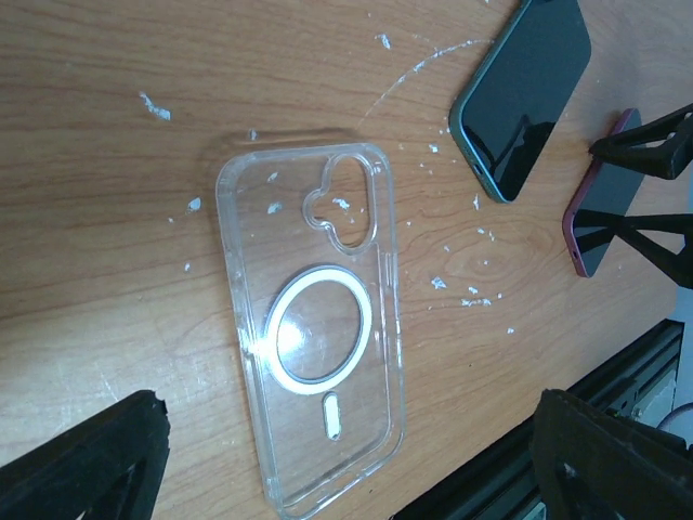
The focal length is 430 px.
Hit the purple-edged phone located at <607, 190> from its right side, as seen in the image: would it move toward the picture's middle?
Yes
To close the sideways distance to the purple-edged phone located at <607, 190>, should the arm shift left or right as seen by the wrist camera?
Right
